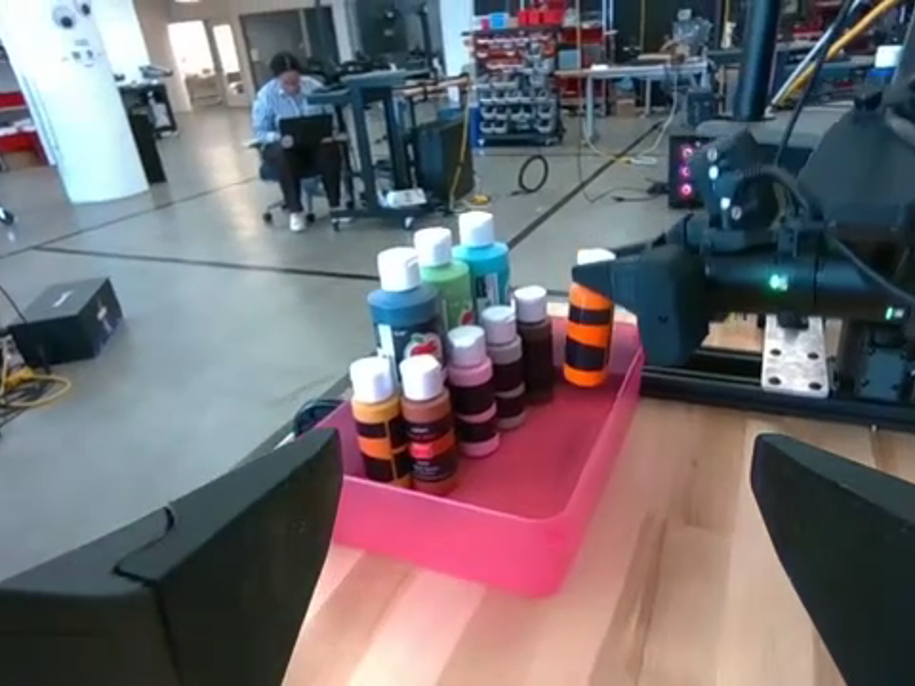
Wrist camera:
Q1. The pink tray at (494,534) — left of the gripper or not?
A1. Yep.

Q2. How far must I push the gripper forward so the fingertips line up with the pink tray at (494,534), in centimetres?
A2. 18.5 centimetres.

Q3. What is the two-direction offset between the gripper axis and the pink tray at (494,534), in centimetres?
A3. 1.0 centimetres left / 15.4 centimetres down.

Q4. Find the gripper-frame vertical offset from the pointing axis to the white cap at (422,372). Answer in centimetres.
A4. 9.9 centimetres down.

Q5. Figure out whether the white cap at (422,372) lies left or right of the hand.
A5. Left.

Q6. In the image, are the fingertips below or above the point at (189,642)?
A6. Above.

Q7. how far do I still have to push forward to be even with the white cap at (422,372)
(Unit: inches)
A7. 11.1 inches.

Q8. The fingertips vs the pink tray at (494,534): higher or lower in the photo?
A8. Higher.

